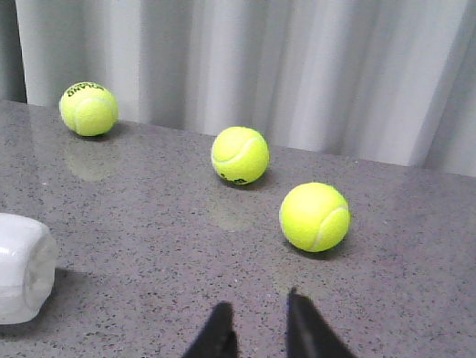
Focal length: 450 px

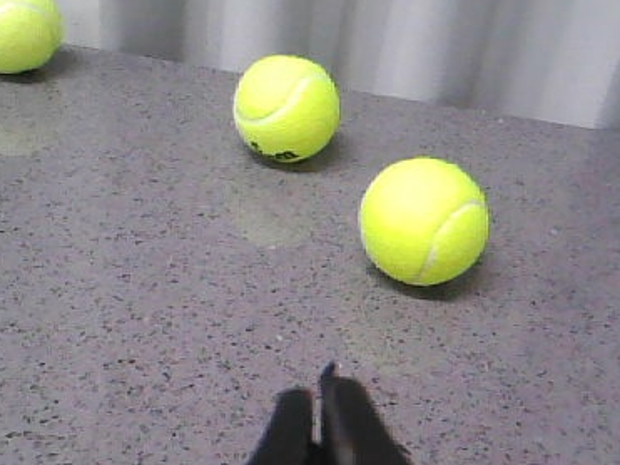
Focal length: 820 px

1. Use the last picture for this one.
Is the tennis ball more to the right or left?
Right
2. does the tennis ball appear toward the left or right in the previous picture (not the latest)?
Right
